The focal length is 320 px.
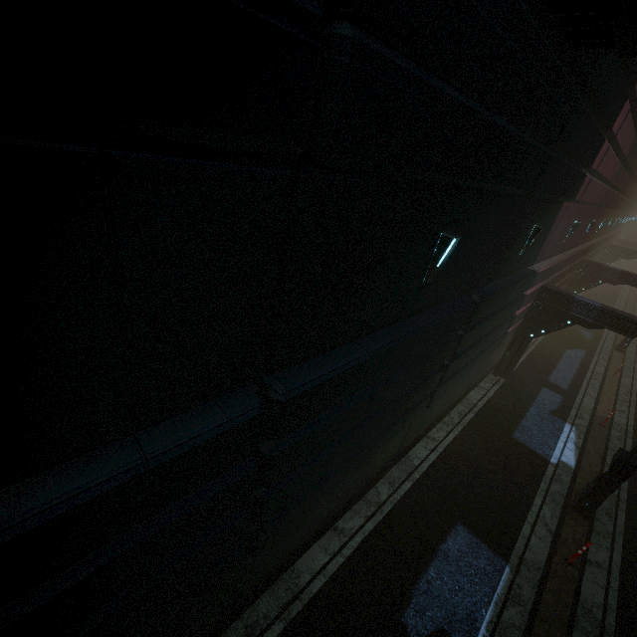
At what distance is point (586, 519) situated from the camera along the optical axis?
9.67m

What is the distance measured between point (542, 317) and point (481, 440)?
6.29 meters

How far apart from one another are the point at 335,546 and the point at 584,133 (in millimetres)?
11093

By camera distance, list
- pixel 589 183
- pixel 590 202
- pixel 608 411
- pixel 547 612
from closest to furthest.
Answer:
pixel 547 612 → pixel 589 183 → pixel 590 202 → pixel 608 411

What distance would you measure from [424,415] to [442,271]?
643cm

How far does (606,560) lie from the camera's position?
28.8 ft

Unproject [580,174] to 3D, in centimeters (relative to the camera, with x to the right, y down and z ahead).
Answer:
(715, -392, 868)

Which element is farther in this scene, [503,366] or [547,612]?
[503,366]

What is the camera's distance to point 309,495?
5.62 metres

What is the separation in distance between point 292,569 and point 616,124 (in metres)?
14.3

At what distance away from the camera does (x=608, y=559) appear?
8797 millimetres

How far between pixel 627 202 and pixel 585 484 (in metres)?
26.2

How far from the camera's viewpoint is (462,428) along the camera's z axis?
12.2 m

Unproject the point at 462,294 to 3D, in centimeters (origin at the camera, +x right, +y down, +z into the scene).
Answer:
(318, -54, 704)

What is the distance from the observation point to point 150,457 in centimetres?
264

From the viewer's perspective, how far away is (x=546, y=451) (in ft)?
39.4

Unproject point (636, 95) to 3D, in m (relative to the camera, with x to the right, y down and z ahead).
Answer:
(8.82, -6.20, 8.84)

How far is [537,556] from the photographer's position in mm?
8508

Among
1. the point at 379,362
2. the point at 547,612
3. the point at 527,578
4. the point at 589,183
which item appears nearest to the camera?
the point at 379,362

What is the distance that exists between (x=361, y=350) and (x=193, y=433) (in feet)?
8.26

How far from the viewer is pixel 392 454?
9.86 m

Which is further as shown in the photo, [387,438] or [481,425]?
[481,425]

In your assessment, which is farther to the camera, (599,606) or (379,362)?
(599,606)
